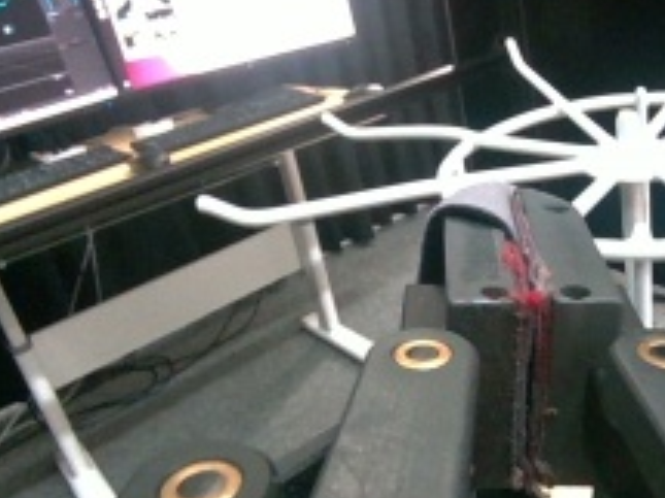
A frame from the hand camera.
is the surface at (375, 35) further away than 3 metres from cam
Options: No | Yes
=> No
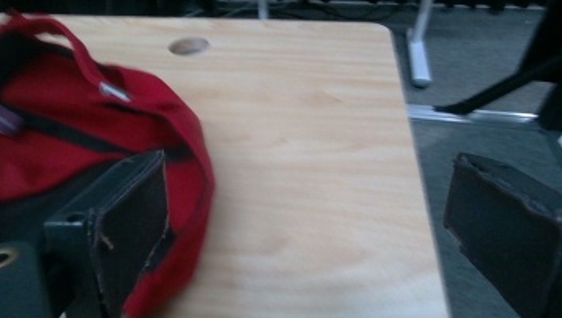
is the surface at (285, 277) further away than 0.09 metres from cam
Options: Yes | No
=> Yes
